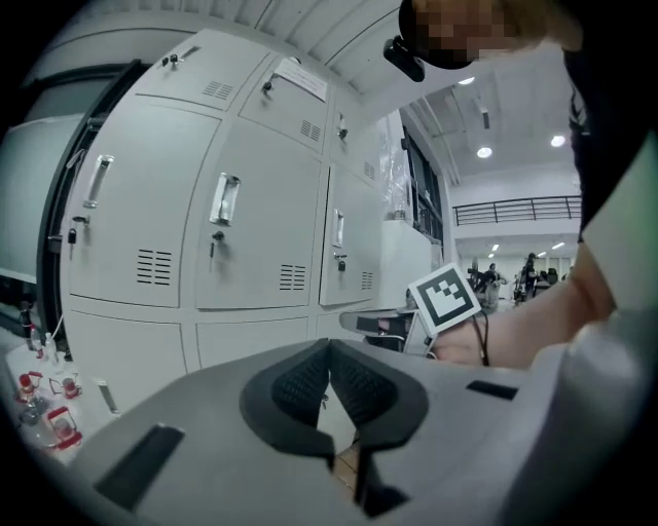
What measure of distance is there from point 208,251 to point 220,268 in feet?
0.135

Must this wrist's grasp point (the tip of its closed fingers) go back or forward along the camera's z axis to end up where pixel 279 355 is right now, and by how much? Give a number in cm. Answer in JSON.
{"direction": "back", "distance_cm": 3.1}

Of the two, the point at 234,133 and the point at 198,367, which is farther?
the point at 234,133

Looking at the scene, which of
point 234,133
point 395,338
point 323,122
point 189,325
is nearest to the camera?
point 395,338

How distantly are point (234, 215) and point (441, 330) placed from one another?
38.4cm

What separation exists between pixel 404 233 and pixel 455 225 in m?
5.969

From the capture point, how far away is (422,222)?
3.309 meters

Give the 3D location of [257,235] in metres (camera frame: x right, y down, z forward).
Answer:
(-0.148, -0.060, 0.315)

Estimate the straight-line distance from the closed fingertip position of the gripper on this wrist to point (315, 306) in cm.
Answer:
31.2

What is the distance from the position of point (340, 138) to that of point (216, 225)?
514mm

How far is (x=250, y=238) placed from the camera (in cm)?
30.6

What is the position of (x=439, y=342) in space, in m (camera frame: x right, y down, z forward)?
(0.134, 0.094, 0.149)

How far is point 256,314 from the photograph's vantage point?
0.316 meters

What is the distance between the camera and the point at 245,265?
300 millimetres

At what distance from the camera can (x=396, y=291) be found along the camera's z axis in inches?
23.08

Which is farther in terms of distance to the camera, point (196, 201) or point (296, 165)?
point (296, 165)

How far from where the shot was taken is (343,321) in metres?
0.218

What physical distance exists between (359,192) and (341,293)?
1.182ft

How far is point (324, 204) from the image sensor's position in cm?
43.0

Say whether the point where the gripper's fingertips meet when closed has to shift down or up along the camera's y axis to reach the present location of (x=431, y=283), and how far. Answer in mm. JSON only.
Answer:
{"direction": "up", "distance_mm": 31}

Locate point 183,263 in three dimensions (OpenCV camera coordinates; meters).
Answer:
(-0.263, 0.000, 0.227)

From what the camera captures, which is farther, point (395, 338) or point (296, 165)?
point (296, 165)

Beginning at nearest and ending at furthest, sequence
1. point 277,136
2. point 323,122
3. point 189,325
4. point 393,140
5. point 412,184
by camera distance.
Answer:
point 189,325, point 277,136, point 323,122, point 393,140, point 412,184

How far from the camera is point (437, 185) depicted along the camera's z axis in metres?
4.436

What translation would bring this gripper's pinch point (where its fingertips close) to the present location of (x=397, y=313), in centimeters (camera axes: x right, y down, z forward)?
(8.1, 1.0, 7.1)

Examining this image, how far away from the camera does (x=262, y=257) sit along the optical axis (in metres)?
0.324

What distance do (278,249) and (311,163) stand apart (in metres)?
0.266
